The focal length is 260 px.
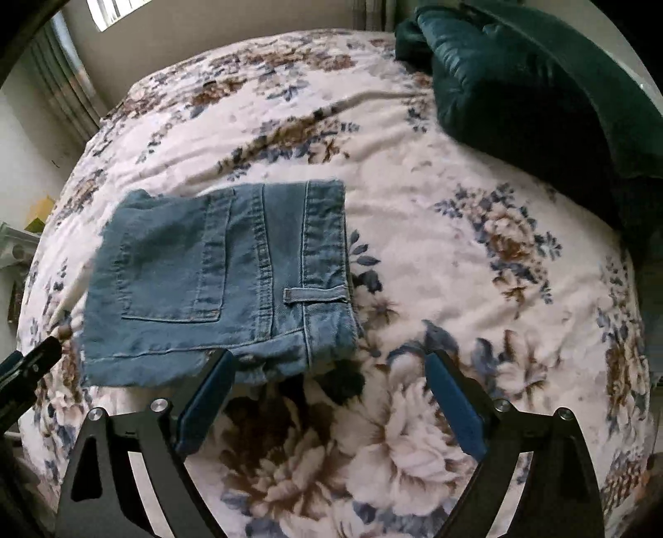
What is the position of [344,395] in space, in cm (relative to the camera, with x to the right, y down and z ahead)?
(1.3, 11.4, 23.6)

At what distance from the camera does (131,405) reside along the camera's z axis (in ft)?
0.705

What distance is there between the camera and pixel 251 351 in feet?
0.546

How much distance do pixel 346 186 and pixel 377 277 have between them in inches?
5.48

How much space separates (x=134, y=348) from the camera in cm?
16.7

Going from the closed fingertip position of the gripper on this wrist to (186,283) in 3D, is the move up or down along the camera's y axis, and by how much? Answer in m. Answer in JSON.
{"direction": "up", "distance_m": 0.035}

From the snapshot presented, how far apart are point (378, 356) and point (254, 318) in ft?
0.438

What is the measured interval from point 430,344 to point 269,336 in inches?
6.78

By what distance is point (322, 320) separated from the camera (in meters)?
0.183

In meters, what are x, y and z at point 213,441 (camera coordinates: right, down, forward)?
(-0.125, 0.169, 0.209)

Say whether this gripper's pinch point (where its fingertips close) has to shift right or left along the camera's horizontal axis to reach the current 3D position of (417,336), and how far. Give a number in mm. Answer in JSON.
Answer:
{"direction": "right", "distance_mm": 90}

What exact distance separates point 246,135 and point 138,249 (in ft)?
0.948

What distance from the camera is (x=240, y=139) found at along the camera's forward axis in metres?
0.376

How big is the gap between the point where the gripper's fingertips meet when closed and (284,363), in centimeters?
5.4

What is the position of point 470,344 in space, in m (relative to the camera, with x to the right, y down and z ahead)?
(0.158, 0.072, 0.251)

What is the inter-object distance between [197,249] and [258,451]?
8.27 inches

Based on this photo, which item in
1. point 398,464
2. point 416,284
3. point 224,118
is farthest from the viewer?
point 224,118

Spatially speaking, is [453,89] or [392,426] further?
[453,89]

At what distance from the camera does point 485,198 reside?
0.327 metres

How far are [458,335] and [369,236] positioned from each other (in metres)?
0.159

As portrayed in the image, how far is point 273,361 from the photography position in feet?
0.544

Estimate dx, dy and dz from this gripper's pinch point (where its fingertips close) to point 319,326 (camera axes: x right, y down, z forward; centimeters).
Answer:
(-1.0, -0.4, 5.0)

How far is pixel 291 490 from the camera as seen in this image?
0.632 ft

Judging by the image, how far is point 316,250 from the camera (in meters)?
0.212

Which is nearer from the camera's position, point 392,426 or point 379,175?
point 392,426

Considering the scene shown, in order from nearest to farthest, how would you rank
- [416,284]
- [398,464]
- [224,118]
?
[398,464] → [416,284] → [224,118]
